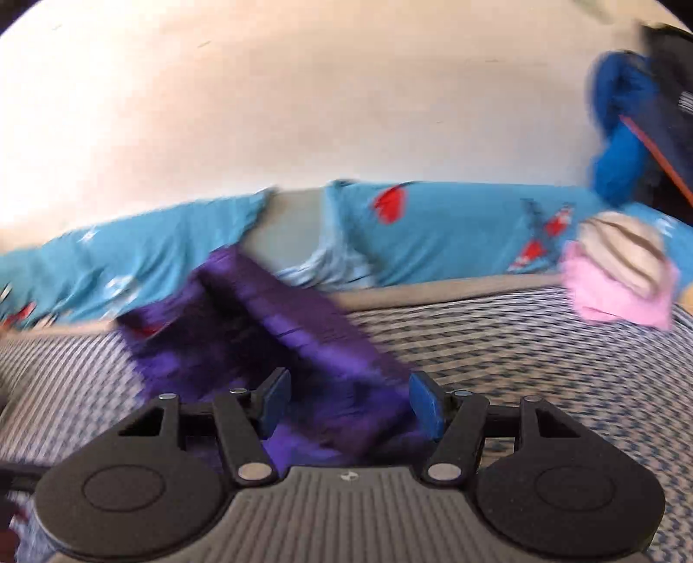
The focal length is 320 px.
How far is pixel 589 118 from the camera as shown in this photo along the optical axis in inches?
20.18

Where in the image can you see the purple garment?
(277, 329)

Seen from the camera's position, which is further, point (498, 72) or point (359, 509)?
point (498, 72)

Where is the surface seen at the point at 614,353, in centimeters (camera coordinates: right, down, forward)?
(36.0, 7.0, 32.5)

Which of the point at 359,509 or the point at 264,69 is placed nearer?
the point at 359,509

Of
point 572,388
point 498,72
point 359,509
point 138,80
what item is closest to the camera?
point 359,509

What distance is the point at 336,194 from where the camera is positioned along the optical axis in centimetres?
47.4

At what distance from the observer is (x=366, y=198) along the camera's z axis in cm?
47.9

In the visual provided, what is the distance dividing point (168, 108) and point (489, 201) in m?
0.593

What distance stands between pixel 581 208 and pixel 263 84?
2.124 feet

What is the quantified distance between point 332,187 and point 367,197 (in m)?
0.056

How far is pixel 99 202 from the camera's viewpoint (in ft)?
1.568

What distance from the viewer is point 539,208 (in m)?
0.509

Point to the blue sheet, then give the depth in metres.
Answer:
[455, 225], 0.498 metres

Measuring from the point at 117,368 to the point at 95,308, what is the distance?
0.177 metres

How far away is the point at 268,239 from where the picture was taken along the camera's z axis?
18.57 inches

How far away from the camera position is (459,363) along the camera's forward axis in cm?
35.6

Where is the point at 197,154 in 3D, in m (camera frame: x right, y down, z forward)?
(-0.266, -0.258, 0.481)

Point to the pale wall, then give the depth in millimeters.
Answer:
[303,95], 464 millimeters

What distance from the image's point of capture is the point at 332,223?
0.469 m
